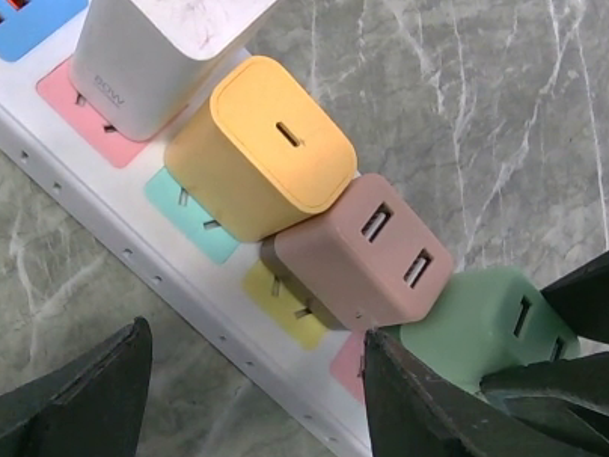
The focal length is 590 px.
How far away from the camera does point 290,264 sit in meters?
0.174

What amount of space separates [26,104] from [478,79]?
0.726ft

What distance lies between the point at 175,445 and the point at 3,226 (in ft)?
0.300

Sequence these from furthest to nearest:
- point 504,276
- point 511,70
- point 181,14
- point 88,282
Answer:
1. point 511,70
2. point 88,282
3. point 504,276
4. point 181,14

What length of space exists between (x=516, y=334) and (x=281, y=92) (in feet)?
0.296

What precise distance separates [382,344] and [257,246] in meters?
0.070

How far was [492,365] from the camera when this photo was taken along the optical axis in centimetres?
16.1

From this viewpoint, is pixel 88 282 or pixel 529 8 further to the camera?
pixel 529 8

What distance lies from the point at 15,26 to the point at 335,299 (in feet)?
0.399

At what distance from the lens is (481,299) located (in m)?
0.162

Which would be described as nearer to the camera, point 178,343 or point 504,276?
point 504,276

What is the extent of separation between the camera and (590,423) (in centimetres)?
13.3

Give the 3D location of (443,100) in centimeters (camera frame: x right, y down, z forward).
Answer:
(6.7, -6.1, 29.2)

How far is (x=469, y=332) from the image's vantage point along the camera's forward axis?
0.161 m

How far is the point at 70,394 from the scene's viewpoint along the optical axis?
0.307ft

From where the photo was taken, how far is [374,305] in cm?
16.5

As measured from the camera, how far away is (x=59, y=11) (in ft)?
0.581

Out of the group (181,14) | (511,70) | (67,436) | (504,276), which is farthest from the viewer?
(511,70)

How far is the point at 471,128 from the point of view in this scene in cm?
29.6

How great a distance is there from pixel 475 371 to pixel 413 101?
154 mm

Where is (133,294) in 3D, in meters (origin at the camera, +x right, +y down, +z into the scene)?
(-0.059, 0.023, 0.199)

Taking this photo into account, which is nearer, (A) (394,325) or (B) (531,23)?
(A) (394,325)

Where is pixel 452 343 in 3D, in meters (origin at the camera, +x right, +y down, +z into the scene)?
(0.041, 0.032, 0.164)
